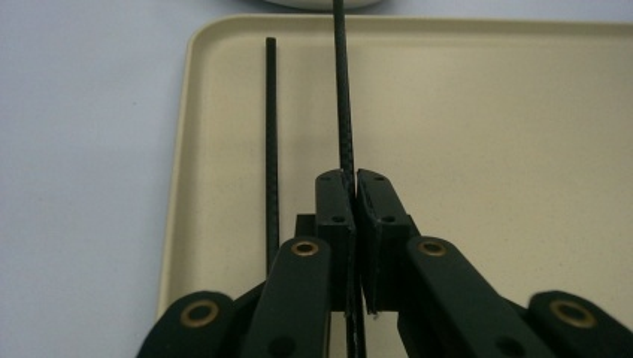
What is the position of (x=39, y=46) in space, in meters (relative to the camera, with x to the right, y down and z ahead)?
(-0.159, -0.076, 0.185)

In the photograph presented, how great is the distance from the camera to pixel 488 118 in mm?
187

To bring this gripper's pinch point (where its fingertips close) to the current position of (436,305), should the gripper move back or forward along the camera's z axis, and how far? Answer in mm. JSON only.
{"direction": "back", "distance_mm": 56}

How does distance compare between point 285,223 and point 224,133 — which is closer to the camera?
point 285,223

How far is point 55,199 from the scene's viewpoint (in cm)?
13.2

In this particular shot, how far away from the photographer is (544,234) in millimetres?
146

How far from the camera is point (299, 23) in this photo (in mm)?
210

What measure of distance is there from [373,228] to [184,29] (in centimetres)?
20.1

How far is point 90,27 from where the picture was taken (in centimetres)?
20.1

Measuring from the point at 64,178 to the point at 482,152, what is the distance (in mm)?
199

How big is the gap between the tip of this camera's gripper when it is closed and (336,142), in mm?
55

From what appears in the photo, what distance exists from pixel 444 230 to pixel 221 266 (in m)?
0.094

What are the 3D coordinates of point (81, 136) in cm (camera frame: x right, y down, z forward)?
(-11.0, -2.0, 15.1)

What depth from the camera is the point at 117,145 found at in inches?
5.93

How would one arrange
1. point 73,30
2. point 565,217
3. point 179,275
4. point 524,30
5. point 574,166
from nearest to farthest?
point 179,275, point 565,217, point 574,166, point 73,30, point 524,30

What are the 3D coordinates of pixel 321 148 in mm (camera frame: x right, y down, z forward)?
(3, -15, 159)

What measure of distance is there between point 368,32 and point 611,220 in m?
0.174

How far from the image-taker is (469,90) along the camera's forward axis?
7.93 inches

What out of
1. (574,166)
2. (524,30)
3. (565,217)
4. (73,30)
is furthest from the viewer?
(524,30)

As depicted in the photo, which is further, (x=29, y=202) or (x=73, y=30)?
(x=73, y=30)

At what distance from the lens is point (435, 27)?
22.9 cm

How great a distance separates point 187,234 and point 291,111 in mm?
82

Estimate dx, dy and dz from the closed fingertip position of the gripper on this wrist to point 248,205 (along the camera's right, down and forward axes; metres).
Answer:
(-0.039, 0.005, 0.025)

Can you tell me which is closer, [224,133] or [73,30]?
[224,133]

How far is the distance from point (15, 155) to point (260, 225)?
113 mm

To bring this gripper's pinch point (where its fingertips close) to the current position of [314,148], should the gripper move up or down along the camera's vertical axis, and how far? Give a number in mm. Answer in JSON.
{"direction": "up", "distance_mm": 21}

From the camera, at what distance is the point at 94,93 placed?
0.168 metres
